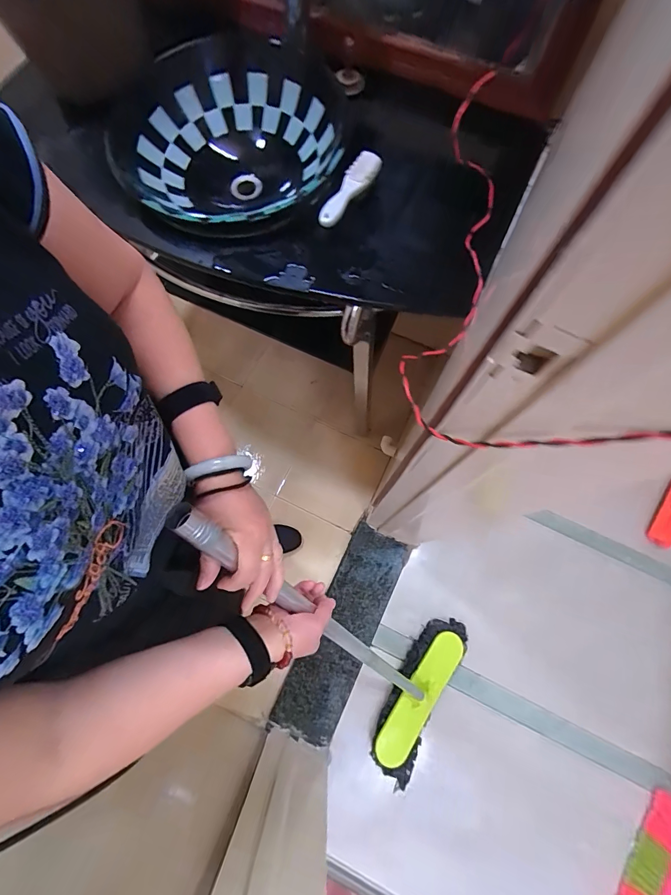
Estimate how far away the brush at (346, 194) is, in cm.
64.1
